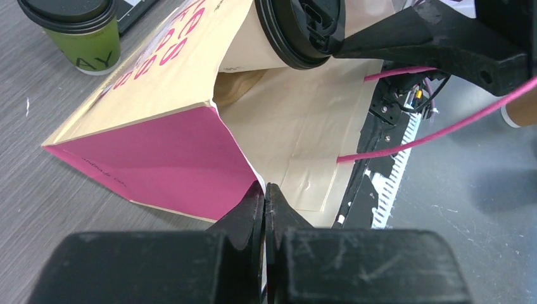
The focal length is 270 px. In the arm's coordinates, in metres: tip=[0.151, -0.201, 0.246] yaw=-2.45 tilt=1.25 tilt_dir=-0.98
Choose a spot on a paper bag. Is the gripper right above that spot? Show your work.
Paper bag: pixel (183, 145)
Where the gripper would land: (217, 228)
Offset right in the picture ≈ -0.043 m
Offset up in the picture ≈ 0.015 m
Picture right, in the arm's axes = (cos(yaw), sin(yaw)) = (cos(-2.45), sin(-2.45)) = (-0.770, -0.638)
Picture up, in the arm's axes = (-sin(yaw), cos(yaw)) = (0.638, -0.770)
Move = offset right * picture right + offset up * picture up = -0.043 * (-0.770, -0.638) + 0.015 * (0.638, -0.770) = (0.043, 0.016) m
Target = tip + move = (0.151, -0.201) + (0.043, 0.016) = (0.194, -0.185) m
Distance to move = sqrt(0.043^2 + 0.016^2) = 0.046 m
Lined up (within 0.02 m)? 0.046 >= 0.02, so no
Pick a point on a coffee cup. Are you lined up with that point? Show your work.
Coffee cup: pixel (77, 22)
Where the gripper would land: (217, 228)
Offset right in the picture ≈ -0.168 m
Offset up in the picture ≈ 0.188 m
Picture right, in the arm's axes = (cos(yaw), sin(yaw)) = (cos(-2.45), sin(-2.45)) = (-0.770, -0.638)
Picture up, in the arm's axes = (-sin(yaw), cos(yaw)) = (0.638, -0.770)
Move = offset right * picture right + offset up * picture up = -0.168 * (-0.770, -0.638) + 0.188 * (0.638, -0.770) = (0.249, -0.038) m
Target = tip + move = (0.151, -0.201) + (0.249, -0.038) = (0.400, -0.239) m
Distance to move = sqrt(0.249^2 + (-0.038)^2) = 0.252 m
Lined up (within 0.02 m)? 0.252 >= 0.02, so no
